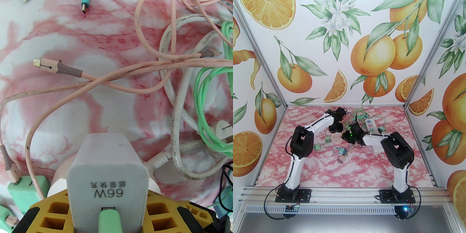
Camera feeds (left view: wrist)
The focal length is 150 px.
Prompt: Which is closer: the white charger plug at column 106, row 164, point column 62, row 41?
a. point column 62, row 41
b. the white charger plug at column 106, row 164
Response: b.

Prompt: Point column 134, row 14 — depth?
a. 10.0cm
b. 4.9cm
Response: a.

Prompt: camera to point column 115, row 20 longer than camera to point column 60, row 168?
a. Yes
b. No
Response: b.

